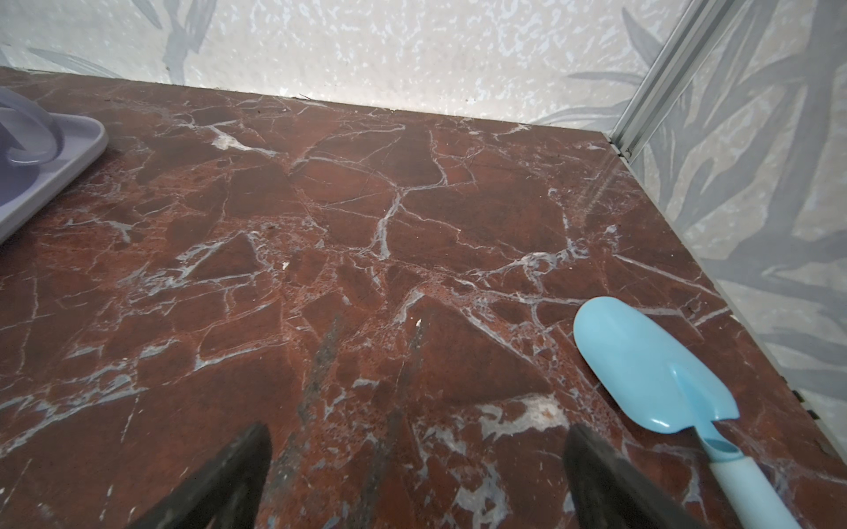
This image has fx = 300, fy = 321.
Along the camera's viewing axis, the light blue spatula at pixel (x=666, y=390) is 16.7 cm out.
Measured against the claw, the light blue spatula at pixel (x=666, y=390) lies right.
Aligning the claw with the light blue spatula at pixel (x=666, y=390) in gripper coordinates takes 14.5 cm to the right and 4.6 cm down.
